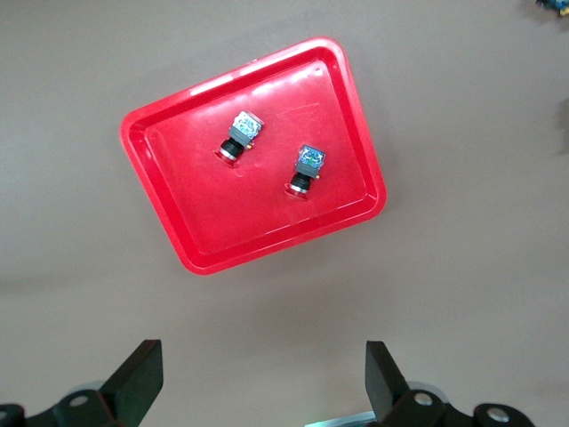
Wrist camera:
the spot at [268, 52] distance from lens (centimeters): 47.6
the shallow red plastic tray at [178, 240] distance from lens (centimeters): 52.7
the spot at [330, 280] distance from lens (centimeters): 57.9
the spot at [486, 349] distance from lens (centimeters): 62.0
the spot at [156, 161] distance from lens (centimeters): 51.7
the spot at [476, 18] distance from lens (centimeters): 46.5
